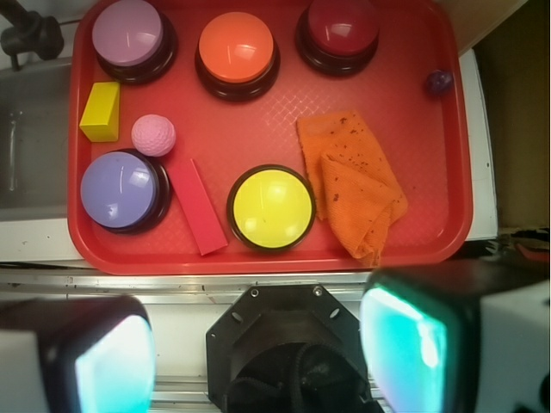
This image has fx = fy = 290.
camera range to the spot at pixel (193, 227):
27.5 cm.
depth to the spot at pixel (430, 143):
29.6 cm.
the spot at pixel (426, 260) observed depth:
28.1 cm.
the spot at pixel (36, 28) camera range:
25.7 cm.
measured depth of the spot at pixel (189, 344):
28.0 cm.
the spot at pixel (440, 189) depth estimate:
29.4 cm.
